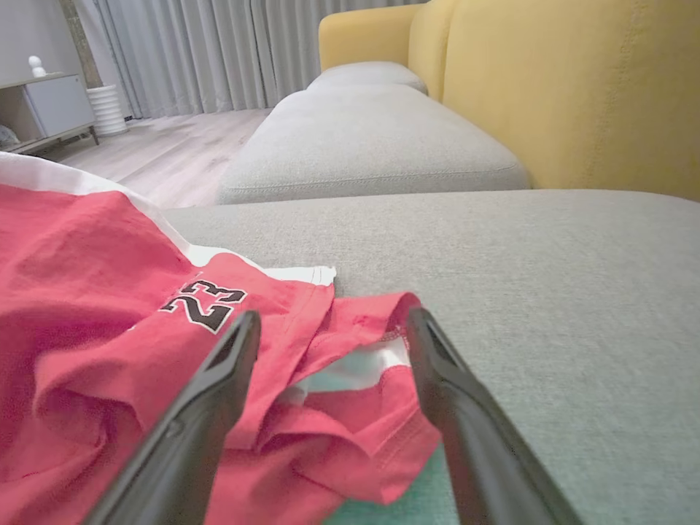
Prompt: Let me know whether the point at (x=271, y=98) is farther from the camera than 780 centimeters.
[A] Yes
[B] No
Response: B

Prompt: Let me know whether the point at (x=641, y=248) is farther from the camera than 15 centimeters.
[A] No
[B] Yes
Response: B

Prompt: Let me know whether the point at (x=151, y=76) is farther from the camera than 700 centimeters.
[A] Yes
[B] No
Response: B

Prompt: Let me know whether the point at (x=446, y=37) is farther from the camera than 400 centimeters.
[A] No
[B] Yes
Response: A

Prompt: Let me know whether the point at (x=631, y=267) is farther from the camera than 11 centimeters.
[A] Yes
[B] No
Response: A

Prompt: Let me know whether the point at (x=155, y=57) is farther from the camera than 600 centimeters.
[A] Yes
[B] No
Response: B

